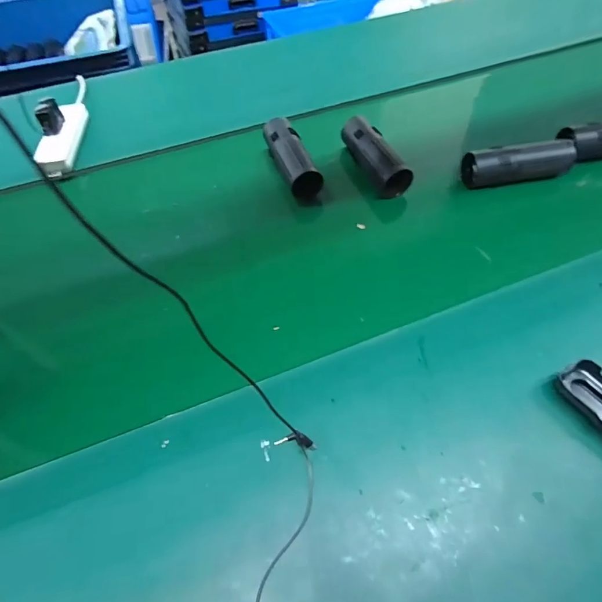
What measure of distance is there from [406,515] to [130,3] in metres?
2.80

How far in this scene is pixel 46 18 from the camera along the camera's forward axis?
1.28 meters

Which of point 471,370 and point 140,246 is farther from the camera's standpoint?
point 140,246

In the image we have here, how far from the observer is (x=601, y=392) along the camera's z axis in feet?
1.43

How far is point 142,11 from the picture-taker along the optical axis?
2127mm

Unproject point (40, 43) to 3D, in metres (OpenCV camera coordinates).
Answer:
(-0.856, -0.849, 1.297)

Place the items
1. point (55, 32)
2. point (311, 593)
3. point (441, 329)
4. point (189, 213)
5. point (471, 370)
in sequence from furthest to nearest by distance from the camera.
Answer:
1. point (55, 32)
2. point (189, 213)
3. point (441, 329)
4. point (471, 370)
5. point (311, 593)

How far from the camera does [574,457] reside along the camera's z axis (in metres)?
0.40

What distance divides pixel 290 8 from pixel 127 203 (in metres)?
1.44

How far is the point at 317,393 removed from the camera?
44.9cm

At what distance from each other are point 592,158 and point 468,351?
1.676 ft

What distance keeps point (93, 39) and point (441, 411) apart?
1614mm

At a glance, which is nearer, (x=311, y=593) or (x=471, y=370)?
(x=311, y=593)

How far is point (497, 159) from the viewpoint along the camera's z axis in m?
0.63

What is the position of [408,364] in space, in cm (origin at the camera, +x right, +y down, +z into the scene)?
(13.0, 7.7, 47.9)

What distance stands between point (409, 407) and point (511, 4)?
1.89 m

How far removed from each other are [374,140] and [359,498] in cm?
54.6

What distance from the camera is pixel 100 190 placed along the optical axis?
700 mm

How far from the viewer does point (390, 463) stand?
0.41m

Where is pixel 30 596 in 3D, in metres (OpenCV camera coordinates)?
(-0.251, 0.274, 0.365)

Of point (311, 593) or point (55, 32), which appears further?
point (55, 32)

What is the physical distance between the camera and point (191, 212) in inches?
24.95

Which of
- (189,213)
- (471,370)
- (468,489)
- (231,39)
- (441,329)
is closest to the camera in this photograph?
(468,489)
